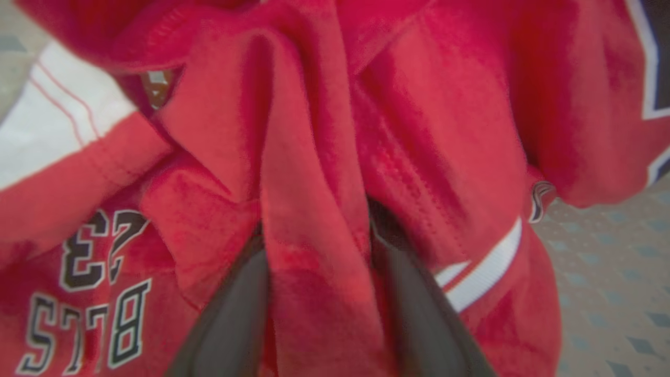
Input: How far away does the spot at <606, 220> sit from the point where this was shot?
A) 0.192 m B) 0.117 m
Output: A) 0.192 m
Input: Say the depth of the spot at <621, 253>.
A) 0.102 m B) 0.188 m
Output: B) 0.188 m
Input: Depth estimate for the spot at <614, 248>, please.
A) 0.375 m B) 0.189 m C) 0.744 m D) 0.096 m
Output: B) 0.189 m
